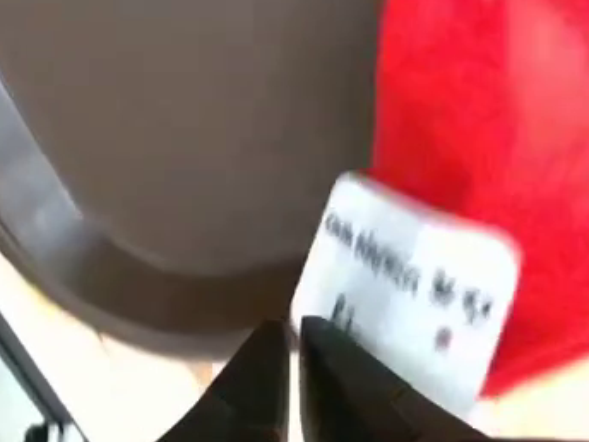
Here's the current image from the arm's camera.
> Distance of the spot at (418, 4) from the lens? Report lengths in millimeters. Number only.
105
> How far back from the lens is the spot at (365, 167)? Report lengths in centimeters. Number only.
14.5
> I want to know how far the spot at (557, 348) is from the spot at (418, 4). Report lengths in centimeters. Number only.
6.8
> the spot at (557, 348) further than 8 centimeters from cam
Yes
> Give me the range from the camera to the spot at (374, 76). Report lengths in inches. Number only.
5.3
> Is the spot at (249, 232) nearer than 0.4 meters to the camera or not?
Yes
